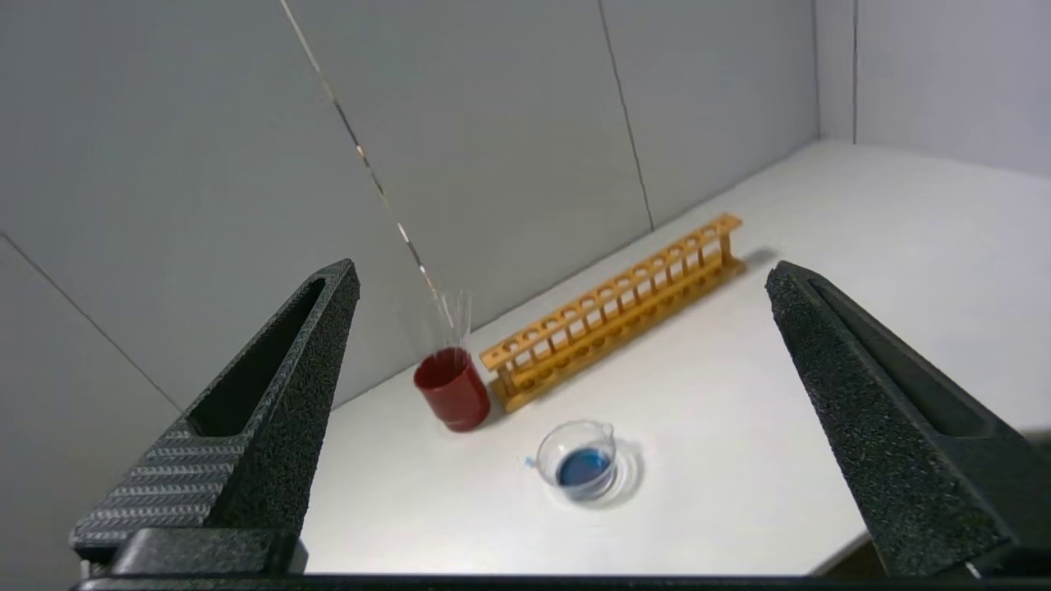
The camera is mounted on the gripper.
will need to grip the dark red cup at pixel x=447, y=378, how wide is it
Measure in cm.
About 7.3 centimeters.
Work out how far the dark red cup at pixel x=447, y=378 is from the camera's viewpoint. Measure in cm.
About 72.2 centimeters.
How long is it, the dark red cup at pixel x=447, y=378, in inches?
About 4.4 inches.
